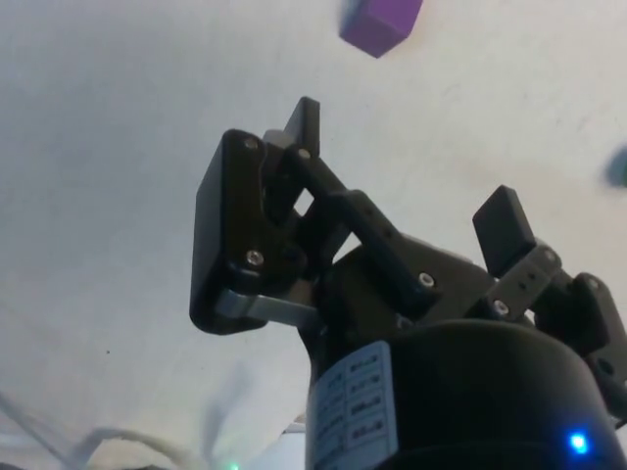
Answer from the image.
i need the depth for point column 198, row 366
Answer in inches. 22.6 inches
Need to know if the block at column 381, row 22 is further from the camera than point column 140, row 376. no
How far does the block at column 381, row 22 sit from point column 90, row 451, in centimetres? 55.0 centimetres
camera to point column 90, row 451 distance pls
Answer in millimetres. 654 millimetres
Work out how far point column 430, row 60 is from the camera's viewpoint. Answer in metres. 0.384 metres
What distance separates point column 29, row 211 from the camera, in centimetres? 45.4 centimetres
